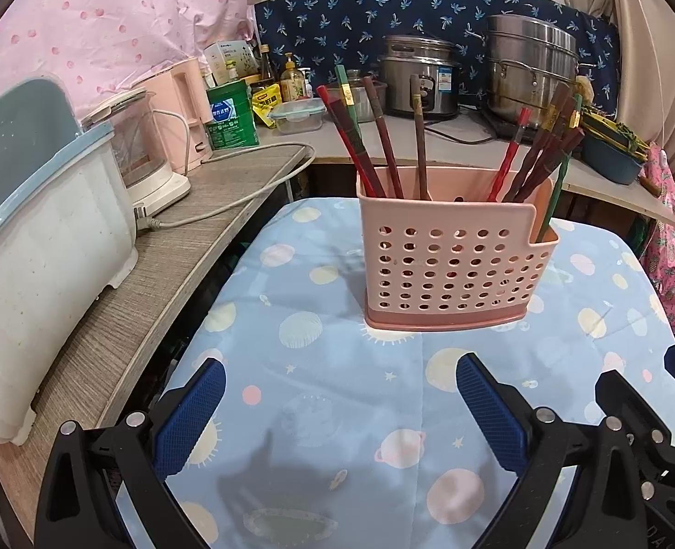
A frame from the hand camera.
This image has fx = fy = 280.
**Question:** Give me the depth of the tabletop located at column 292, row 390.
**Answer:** 24.4cm.

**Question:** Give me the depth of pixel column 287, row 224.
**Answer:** 43.9cm.

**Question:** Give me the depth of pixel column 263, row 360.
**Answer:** 26.9cm.

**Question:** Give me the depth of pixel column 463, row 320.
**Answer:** 26.5cm.

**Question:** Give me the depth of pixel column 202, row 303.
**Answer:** 35.0cm.

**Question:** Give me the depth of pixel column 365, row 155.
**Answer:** 21.1cm.

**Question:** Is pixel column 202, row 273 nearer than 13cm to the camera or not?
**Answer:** No.

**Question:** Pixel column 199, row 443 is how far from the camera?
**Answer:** 20.6cm.

